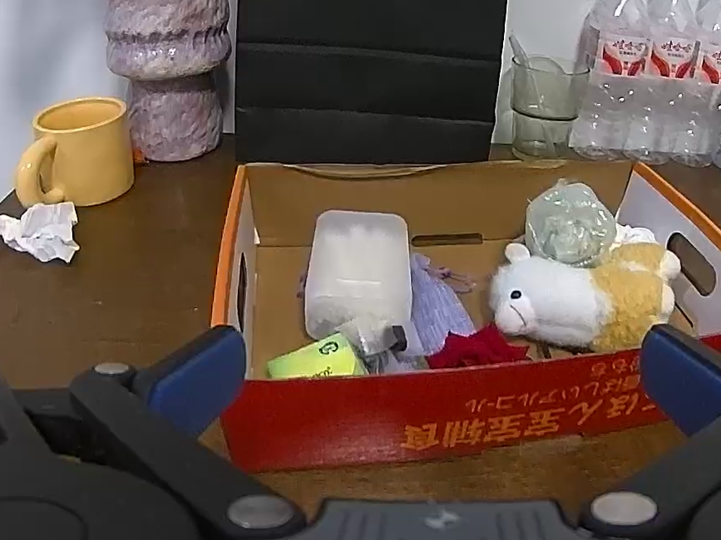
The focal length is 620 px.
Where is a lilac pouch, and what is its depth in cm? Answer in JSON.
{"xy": [436, 307], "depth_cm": 39.3}
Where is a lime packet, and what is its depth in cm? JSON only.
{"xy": [319, 359], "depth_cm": 32.8}
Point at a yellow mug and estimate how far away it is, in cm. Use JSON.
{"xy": [78, 154], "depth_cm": 48.1}
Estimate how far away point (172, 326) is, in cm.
37.9
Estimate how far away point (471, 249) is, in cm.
49.8
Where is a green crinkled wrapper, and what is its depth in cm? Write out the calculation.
Pixel: (569, 224)
Opposite edges: (561, 262), (582, 183)
Size in pixels = sqrt((582 - 561)^2 + (262 - 183)^2) = 82 px
Actual size: about 5.5 cm
Depth = focal length * actual size / size in pixels = 620 * 5.5 / 82 = 41.6 cm
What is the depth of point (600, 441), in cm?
32.3
